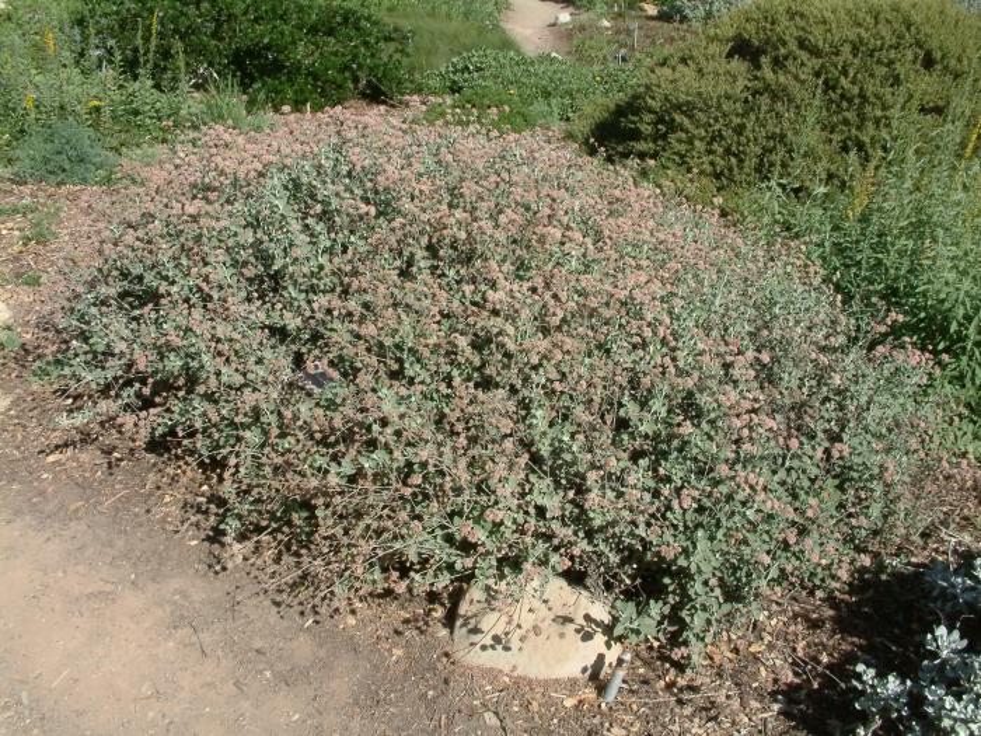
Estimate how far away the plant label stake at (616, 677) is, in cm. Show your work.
Endpoints: (628, 651), (605, 703)
True size: about 19.7 cm
Apparent size = sqrt((628 - 605)^2 + (703 - 651)^2) = 57 px
Focal length: about 960 px
Depth = focal length * true size / apparent size = 960 * 19.7 / 57 = 331.8 cm
